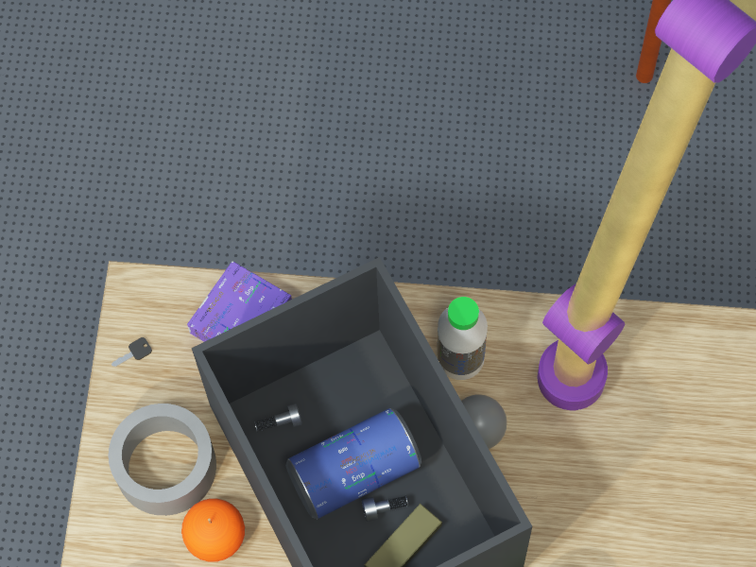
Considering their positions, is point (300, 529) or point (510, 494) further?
point (300, 529)

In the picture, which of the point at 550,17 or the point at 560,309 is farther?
the point at 550,17

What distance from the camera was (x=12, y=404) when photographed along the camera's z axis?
2.87 metres

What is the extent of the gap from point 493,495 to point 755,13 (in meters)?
0.56

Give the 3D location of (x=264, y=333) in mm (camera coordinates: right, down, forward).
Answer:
(-109, 48, 1773)

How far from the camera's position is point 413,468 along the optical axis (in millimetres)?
1825

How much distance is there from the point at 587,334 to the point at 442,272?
1224mm

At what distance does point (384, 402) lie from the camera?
189.0cm

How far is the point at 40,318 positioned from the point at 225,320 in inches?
43.03

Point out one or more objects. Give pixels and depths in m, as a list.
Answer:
- key [135, 352]: 1.917 m

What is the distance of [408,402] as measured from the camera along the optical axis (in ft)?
6.20

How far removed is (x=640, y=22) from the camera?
3112mm

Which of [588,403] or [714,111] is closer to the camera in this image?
[588,403]

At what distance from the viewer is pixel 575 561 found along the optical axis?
182.5cm

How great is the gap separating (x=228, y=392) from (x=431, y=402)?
20.8 centimetres

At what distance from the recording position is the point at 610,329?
5.649 ft

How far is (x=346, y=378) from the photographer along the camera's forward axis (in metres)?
1.90

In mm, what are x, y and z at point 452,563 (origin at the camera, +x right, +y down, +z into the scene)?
(67, 251, 1654)
